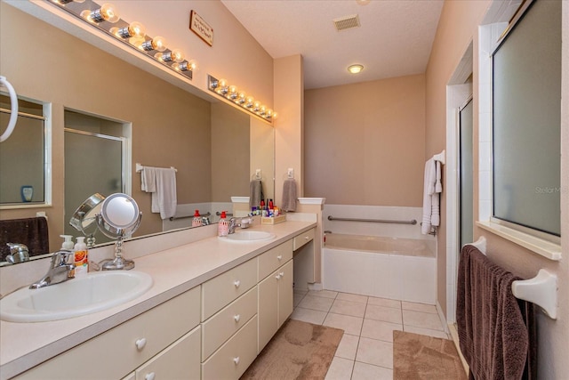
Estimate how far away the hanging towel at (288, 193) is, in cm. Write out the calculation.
Opposite edges: (290, 178), (288, 212)
Real size ≈ 37.6 cm
Apparent size = sqrt((290 - 288)^2 + (212 - 178)^2) = 34 px
Focal length ≈ 270 px
Distance = focal length * real size / apparent size = 270 * 37.6 / 34 = 298.6 cm
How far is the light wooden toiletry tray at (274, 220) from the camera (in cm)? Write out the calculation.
Opposite edges: (260, 221), (285, 218)
Real size ≈ 25.6 cm
Apparent size = sqrt((285 - 260)^2 + (221 - 218)^2) = 25 px
Distance = focal length * real size / apparent size = 270 * 25.6 / 25 = 276.5 cm
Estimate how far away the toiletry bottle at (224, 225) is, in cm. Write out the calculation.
Opposite edges: (223, 210), (223, 236)
Real size ≈ 19.6 cm
Apparent size = 236 - 210 = 26 px
Distance = focal length * real size / apparent size = 270 * 19.6 / 26 = 203.5 cm
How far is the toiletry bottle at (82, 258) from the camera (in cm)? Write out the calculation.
Opposite edges: (80, 236), (81, 274)
Real size ≈ 15.5 cm
Apparent size = sqrt((81 - 80)^2 + (274 - 236)^2) = 38 px
Distance = focal length * real size / apparent size = 270 * 15.5 / 38 = 110.1 cm
